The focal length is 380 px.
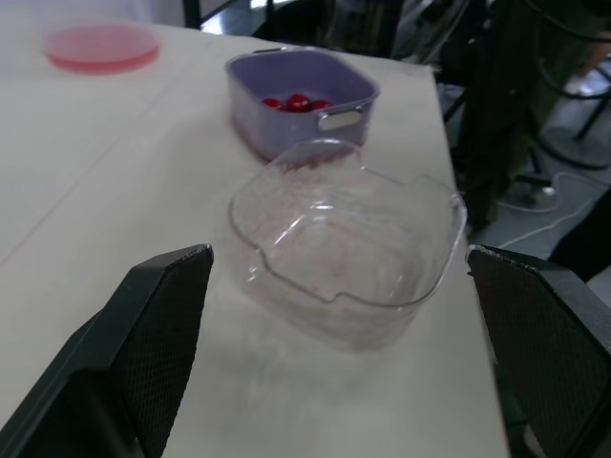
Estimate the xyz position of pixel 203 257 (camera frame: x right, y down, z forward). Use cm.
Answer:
(-2.7, 0.6, 9.5)

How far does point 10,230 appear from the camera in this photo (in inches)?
12.43

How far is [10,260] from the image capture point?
0.966 feet

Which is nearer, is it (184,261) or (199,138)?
(184,261)

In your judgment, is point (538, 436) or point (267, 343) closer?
point (538, 436)

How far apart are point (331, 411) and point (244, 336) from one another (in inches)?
3.06

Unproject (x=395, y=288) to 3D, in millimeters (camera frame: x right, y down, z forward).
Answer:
(72, 46, 315)

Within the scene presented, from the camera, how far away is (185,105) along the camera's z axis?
0.489 m

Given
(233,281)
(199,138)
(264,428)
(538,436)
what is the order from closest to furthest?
1. (538,436)
2. (264,428)
3. (233,281)
4. (199,138)

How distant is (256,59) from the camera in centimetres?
45.8

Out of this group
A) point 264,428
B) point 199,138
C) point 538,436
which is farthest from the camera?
point 199,138

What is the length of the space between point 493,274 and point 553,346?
0.024 m

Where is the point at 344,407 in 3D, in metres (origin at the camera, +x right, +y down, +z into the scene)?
(0.022, 0.112, 0.243)

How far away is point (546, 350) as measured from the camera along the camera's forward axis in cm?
7.0

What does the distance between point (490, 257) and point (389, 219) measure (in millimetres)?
284

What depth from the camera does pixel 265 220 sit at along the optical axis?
0.347m

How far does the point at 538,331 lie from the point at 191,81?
1.859 feet

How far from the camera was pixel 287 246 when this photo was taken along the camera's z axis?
1.096ft

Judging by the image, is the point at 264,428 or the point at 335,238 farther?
the point at 335,238

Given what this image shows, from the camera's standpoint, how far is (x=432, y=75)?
669 mm

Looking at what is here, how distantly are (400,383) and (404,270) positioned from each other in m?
0.103

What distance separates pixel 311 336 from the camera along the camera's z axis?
27.4cm

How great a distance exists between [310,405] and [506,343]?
185 millimetres
